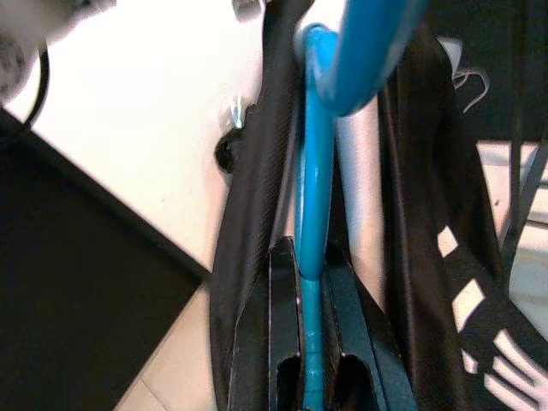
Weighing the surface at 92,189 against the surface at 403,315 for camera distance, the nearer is the surface at 403,315.
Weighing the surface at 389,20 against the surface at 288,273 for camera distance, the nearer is the surface at 389,20.
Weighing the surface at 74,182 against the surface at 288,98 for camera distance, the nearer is the surface at 288,98.
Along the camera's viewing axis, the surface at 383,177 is 10.0 centimetres out.
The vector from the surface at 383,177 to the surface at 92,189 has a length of 86.1 centimetres.
